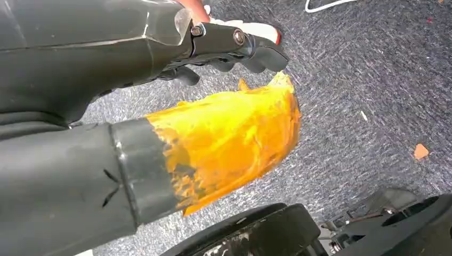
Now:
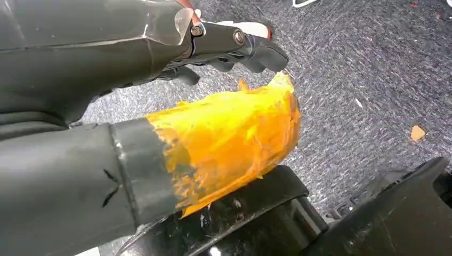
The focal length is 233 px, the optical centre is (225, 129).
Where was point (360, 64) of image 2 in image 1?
[368, 76]
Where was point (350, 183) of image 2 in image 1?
[348, 196]
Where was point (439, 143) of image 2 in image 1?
[442, 164]
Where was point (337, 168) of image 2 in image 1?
[337, 179]
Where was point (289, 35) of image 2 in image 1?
[299, 40]
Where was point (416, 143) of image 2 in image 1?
[419, 162]
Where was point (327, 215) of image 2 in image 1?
[323, 226]
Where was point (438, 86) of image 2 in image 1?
[446, 106]
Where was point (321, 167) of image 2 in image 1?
[321, 177]
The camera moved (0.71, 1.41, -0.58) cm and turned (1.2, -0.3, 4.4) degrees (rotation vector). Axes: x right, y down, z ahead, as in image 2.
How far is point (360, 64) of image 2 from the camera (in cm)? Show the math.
Match in image 1: (368, 76)
Lens distortion: small
Corrected for the turn = (368, 76) rotated by (-1.2, 0.3, -4.4) degrees = (365, 70)
Disparity in y = 70 - 64 = 6 px, too small to triangulate
Estimated depth ≈ 45.3 cm
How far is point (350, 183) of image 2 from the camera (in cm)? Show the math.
Match in image 1: (348, 196)
Lens distortion: small
Corrected for the turn = (348, 196) rotated by (-1.2, 0.3, -4.4) degrees = (355, 192)
Disparity in y = 192 - 183 = 9 px, too small to triangulate
Estimated depth ≈ 43.1 cm
